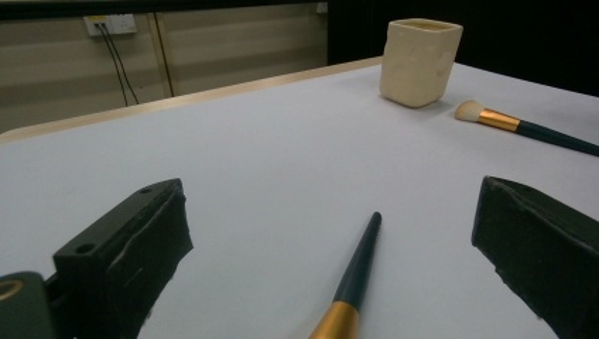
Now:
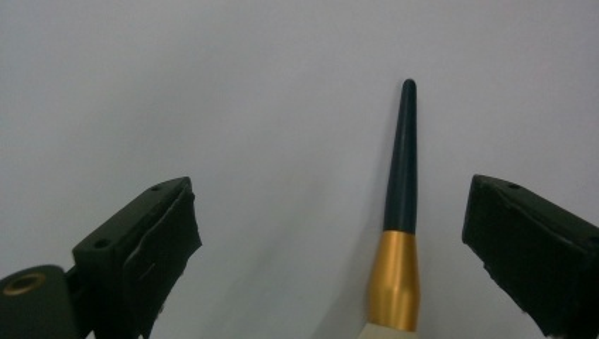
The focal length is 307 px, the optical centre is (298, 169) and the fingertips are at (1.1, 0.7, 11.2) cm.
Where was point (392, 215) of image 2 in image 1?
[343, 288]
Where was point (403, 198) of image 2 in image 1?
[354, 273]
